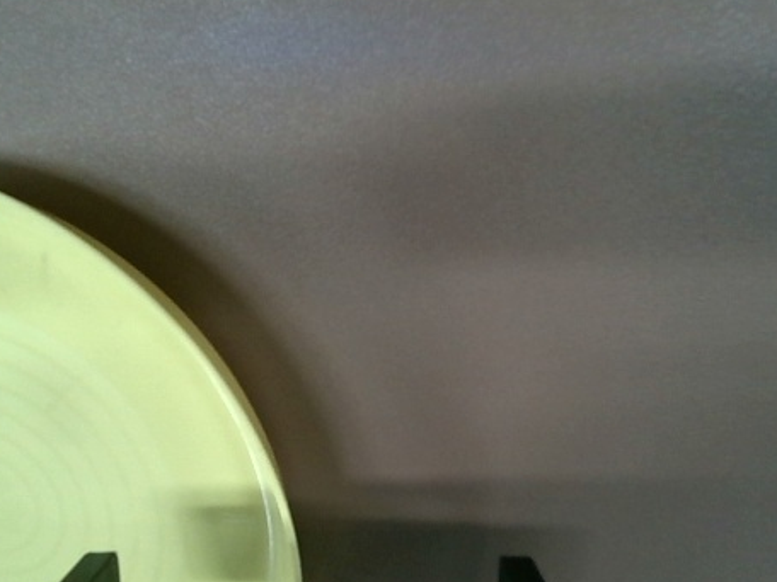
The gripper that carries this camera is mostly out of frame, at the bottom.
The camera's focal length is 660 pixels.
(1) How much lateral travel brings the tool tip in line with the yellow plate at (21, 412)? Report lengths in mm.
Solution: left by 71 millimetres
